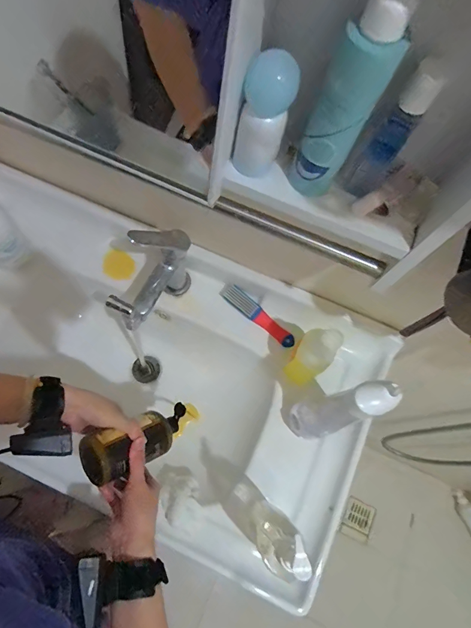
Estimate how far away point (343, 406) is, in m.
0.47
